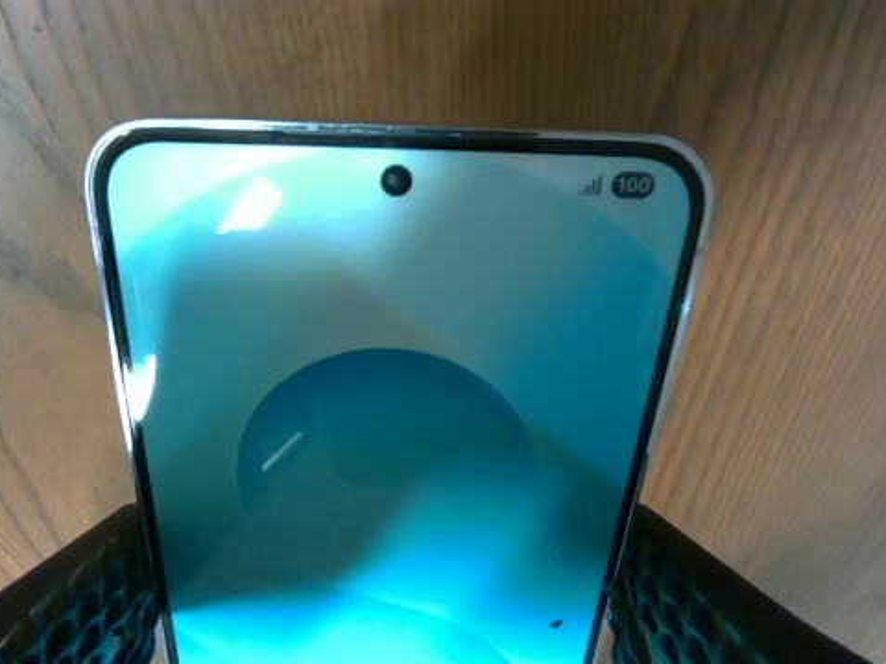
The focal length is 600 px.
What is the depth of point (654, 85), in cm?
19.0
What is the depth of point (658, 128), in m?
0.199
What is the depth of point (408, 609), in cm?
9.2
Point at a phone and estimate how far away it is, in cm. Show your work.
Pixel: (397, 292)
Endpoints: (119, 391), (663, 391)
Span in the image = 663 - 119 = 544 px
Real span ~ 7.1 cm
Distance = focal length * real span / span in the image = 600 * 7.1 / 544 = 7.8 cm
